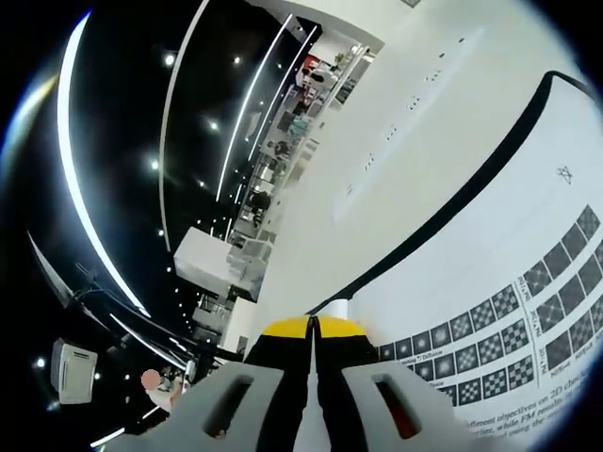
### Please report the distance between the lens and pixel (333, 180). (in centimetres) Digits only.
29.3

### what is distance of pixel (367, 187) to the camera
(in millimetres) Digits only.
168

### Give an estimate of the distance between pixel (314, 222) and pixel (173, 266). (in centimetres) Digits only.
511.3

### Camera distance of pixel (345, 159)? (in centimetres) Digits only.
27.3

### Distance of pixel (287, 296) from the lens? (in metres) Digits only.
0.262

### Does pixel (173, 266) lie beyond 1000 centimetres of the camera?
nope

